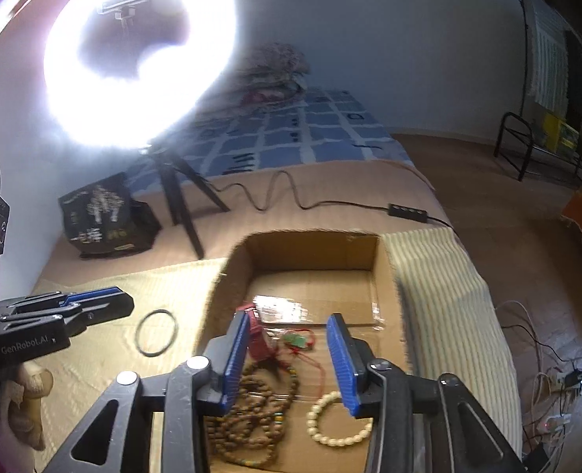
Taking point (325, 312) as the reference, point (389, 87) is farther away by 99.8 cm.
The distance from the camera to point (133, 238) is 37.3 cm.
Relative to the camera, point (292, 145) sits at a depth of 65.6 cm.
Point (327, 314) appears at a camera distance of 25.7 cm.
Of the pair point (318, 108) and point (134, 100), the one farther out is point (318, 108).
